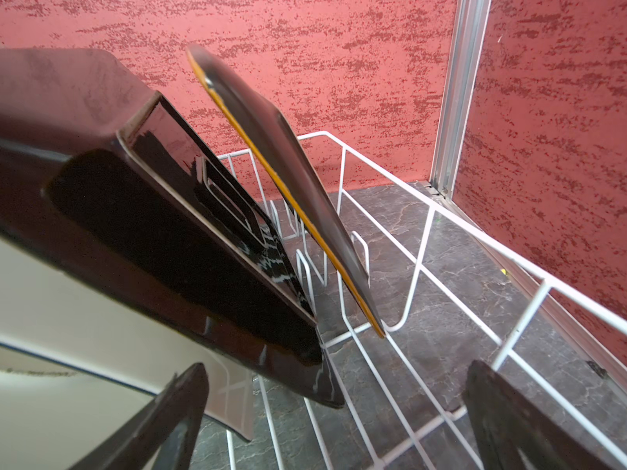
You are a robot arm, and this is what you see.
Pixel (528, 239) is how far from the camera, in cm? Digits only. 32.7
Is pixel (574, 317) further back in the scene than pixel (192, 395)? (Y/N) Y
From where the camera is, is pixel (51, 222) the more distant one compared to pixel (318, 62)? (Y/N) N
How far off is pixel (505, 22) from whoever took this picture, in cm? Digits only. 31.5
Where along the depth axis is pixel (185, 438), counting from the camera, in cm? Digits only. 8.9
Give an estimate of the distance between pixel (574, 317) and pixel (185, 438). Report lengths in cm. Digits only. 38.6
Give the 3D distance separating pixel (192, 395) and pixel (318, 62). Report lengths in cm. Digits only. 40.7
